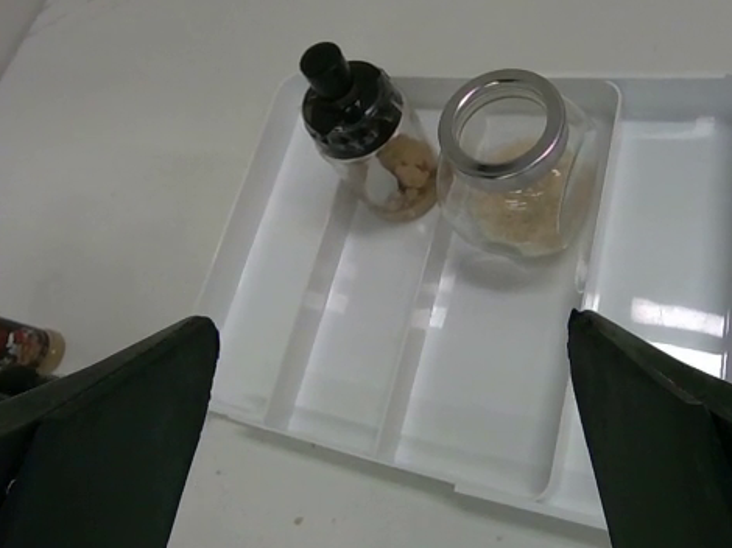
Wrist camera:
Am I, at my fingertips, closer than 15 cm to the spice bottle @ (363, 125)? Write 1 for yes and 0 for no. 0
How far in front of the tool tip does the tray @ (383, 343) sit along the approach axis, ignoring sideways offset? Roughly is fine. Answer in a sentence. The tray is 14 cm ahead.
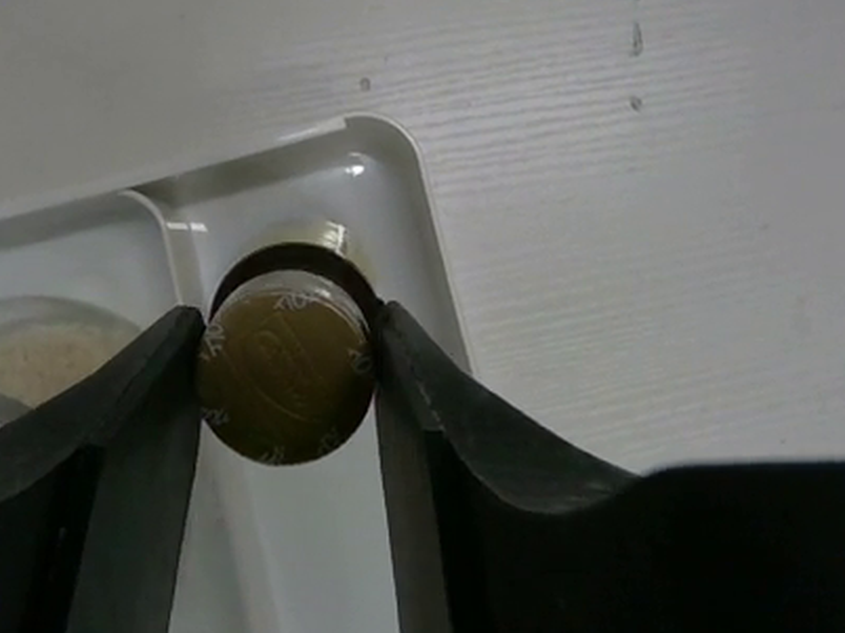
Am I, at my fingertips, closer than 8 cm to the white divided tray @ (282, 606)? Write 1 for yes and 0 for no. 0
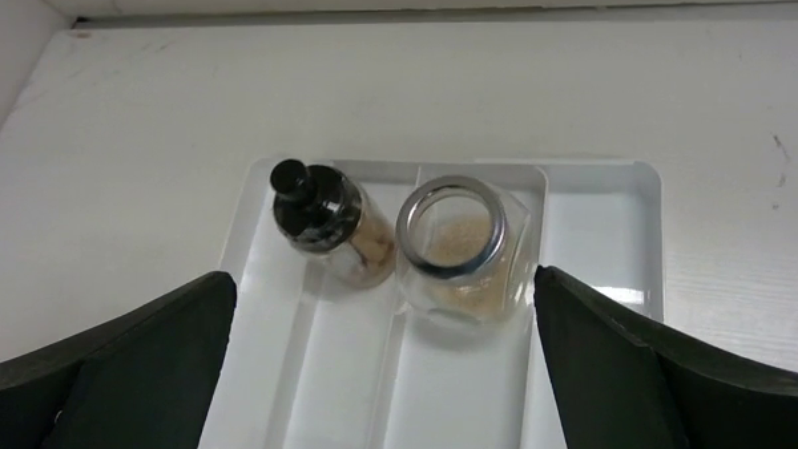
Am I, at my fingertips, closer than 16 cm to the tray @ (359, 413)? Write 1 for yes and 0 for no. 0
